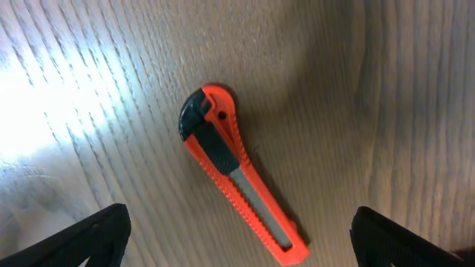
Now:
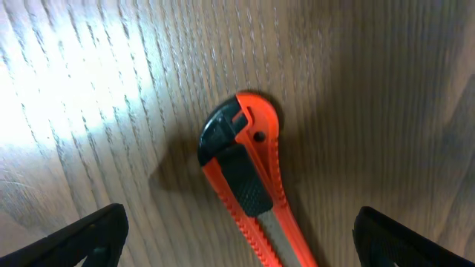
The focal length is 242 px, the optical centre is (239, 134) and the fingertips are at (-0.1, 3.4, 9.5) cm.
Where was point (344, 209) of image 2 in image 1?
[295, 166]
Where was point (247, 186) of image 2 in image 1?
[218, 151]
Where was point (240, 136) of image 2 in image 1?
[207, 116]
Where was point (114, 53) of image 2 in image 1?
[110, 67]
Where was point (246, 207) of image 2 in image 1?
[219, 168]
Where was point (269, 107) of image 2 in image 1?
[225, 93]
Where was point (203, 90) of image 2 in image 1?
[178, 87]
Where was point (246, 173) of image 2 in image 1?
[216, 142]
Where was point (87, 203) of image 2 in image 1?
[100, 185]
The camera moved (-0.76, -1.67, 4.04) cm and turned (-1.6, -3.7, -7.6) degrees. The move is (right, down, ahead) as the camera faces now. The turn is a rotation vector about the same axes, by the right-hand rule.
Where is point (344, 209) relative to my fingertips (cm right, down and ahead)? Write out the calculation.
Match in image 1: (295, 166)
Lens distortion: small
Without the rotation = (295, 166) rotated by (1.6, 3.7, 7.6) degrees = (307, 168)
Shift in y = 168 - 209 = -41 px
Pixels from centre = 168 - 134 = 34 px
Depth = (focal length * move down - pixels from centre * move ahead) / shift = (242 * (-1.67) - 34 * 4.04) / (-41) = (-404.14 - 137.36) / (-41) = -541.5 / (-41) = 13.2 cm
Right of the camera = (x - centre x) * depth / focal length = (344 - 239) * 13.2 / 242 = 5.7 cm
Down from the camera = (y - centre y) * depth / focal length = (209 - 134) * 13.2 / 242 = 4.1 cm
From the fingertips = (right, down, depth) - fingertips = (5.7, 4.1, 13.2) - (-0.1, 3.4, 9.5) = (5.8, 0.7, 3.7) cm
Between the fingers? no
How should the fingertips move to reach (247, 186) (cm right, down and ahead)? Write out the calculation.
Match in image 1: (218, 151)
Lens distortion: small
Without the rotation = (218, 151) rotated by (1.6, 3.7, 7.6) degrees = (232, 142)
Shift in y = 142 - 186 = -44 px
Pixels from centre = 142 - 134 = 8 px
Depth = (focal length * move down - pixels from centre * move ahead) / shift = (242 * (-1.67) - 8 * 4.04) / (-44) = (-404.14 - 32.32) / (-44) = -436.46 / (-44) = 9.9 cm
Right of the camera = (x - centre x) * depth / focal length = (247 - 239) * 9.9 / 242 = 0.3 cm
Down from the camera = (y - centre y) * depth / focal length = (186 - 134) * 9.9 / 242 = 2.1 cm
From the fingertips = (right, down, depth) - fingertips = (0.3, 2.1, 9.9) - (-0.1, 3.4, 9.5) = (0.4, -1.3, 0.4) cm
Between the fingers? maybe
